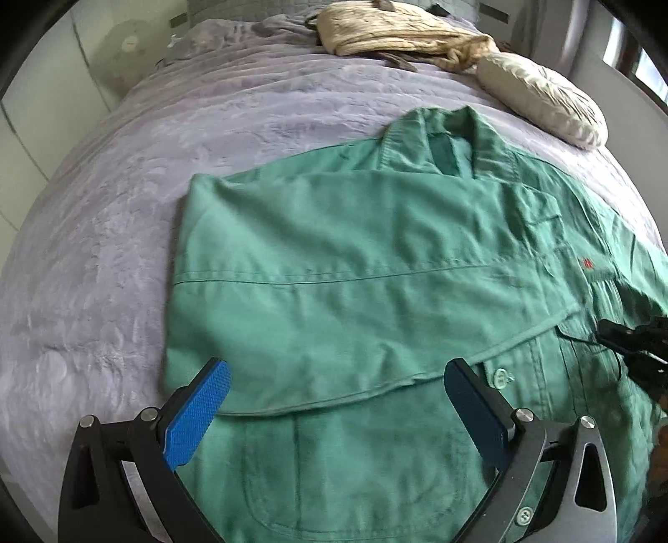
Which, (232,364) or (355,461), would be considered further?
(232,364)

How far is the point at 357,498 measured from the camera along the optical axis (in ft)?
0.39

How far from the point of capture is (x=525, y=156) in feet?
0.80

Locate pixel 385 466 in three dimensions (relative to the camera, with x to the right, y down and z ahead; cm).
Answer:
(3.1, 11.5, 13.3)

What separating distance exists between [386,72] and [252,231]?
45.3 cm

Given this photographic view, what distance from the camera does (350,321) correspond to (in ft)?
0.59

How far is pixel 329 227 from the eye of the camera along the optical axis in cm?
21.3

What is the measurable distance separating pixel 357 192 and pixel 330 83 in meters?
0.31

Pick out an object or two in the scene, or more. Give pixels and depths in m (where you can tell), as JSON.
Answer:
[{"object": "purple bed", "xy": [105, 251]}, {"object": "pillow", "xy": [543, 100]}, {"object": "green shirt", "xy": [334, 267], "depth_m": 0.199}]

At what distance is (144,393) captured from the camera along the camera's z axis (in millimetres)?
157

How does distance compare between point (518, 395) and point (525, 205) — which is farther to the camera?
point (525, 205)

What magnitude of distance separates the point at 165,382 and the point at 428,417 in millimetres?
191

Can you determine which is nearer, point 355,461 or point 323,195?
point 355,461

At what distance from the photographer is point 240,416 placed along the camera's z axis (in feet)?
0.49

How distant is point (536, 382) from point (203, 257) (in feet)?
0.95

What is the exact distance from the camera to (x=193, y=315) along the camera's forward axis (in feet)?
0.57

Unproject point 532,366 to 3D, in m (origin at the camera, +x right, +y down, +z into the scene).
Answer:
(0.161, 0.068, 0.159)

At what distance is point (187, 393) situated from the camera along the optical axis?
7.8 centimetres
